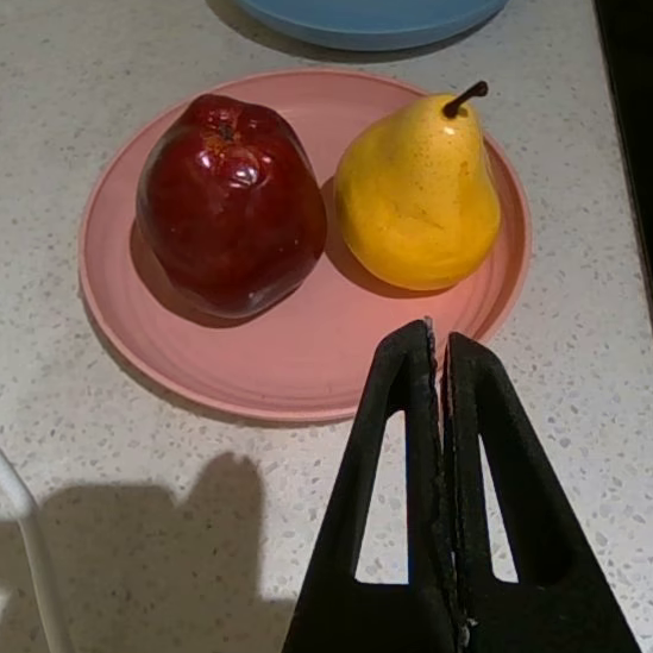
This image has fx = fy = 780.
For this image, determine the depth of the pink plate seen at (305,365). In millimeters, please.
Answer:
317
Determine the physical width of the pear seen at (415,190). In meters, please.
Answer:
0.062
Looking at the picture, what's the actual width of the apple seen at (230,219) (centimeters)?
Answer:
7.3
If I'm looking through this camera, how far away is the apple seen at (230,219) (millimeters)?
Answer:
272
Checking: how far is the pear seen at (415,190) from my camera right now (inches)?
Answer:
11.3
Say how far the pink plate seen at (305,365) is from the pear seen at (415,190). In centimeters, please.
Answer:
8.3
